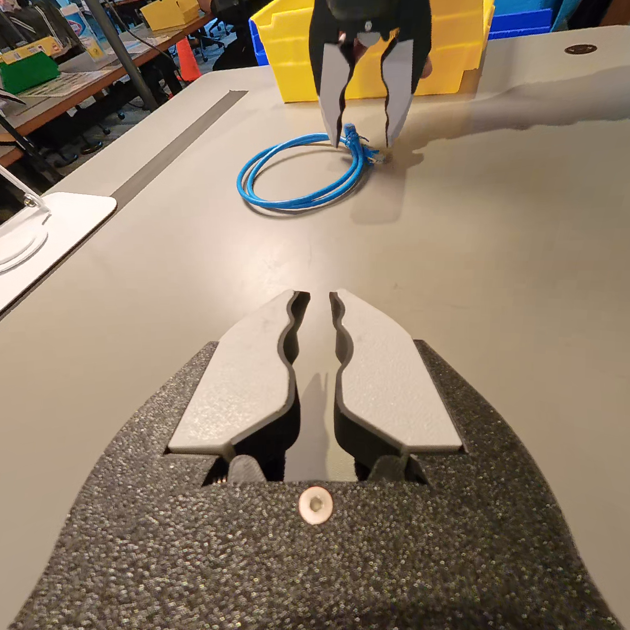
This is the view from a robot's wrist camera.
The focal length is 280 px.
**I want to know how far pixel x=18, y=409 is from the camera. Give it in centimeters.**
21.8

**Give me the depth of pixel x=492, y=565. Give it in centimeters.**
4.3

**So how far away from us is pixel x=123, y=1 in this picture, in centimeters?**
353.1

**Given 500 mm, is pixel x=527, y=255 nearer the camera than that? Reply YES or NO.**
YES.

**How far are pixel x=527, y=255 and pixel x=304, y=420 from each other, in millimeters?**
202

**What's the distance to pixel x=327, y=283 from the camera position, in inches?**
9.1

